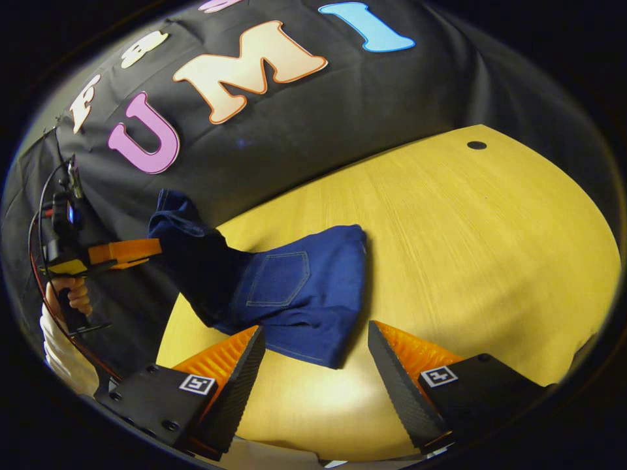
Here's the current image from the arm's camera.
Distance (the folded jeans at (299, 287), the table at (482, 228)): 30.7 cm
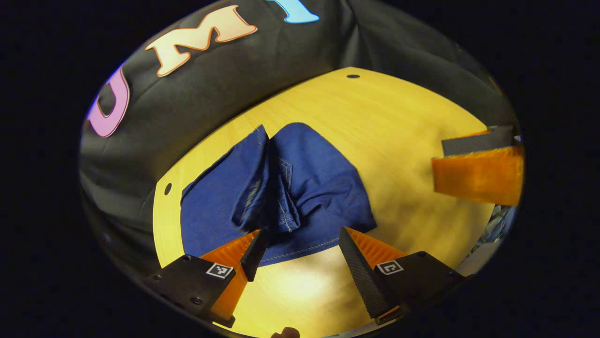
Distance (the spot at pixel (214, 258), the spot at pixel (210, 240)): 17.0 cm
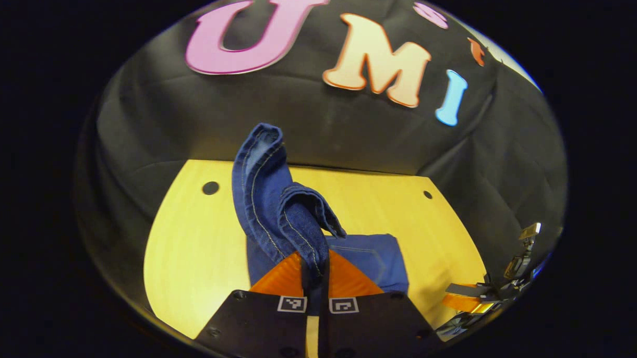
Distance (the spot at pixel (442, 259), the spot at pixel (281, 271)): 53.6 cm
